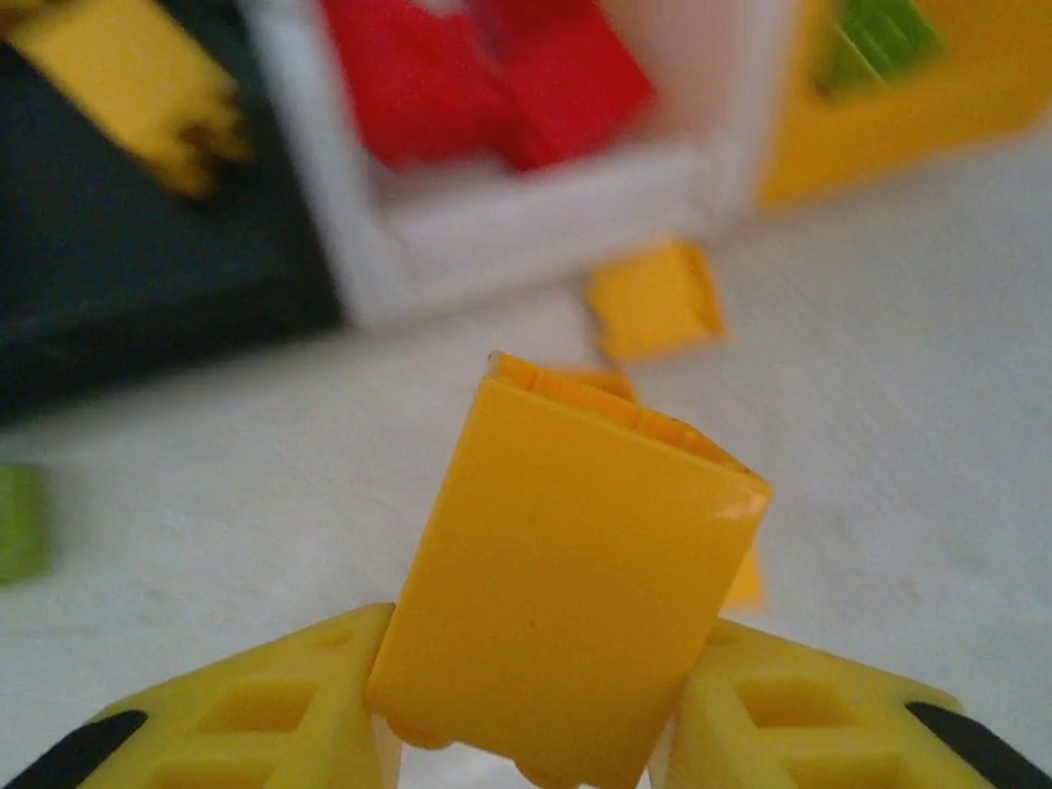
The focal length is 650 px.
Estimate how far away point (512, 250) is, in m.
0.175
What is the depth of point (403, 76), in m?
0.148
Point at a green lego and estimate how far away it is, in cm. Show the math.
Pixel: (27, 543)
Endpoints: (24, 466), (24, 577)
Span in pixels = 577 - 466 = 111 px
Physical span ≈ 2.9 cm
Depth = focal length × physical span / span in pixels = 650 × 2.9 / 111 = 17.0 cm
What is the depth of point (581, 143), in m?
0.184
